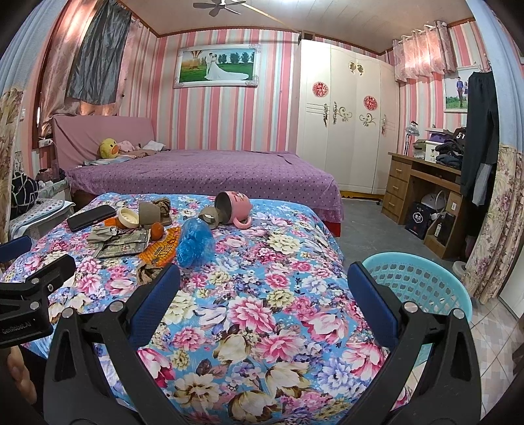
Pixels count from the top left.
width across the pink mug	3.0 inches.
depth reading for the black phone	15.8 inches.
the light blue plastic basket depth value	13.3 inches.
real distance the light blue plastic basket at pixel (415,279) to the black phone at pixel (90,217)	32.5 inches.
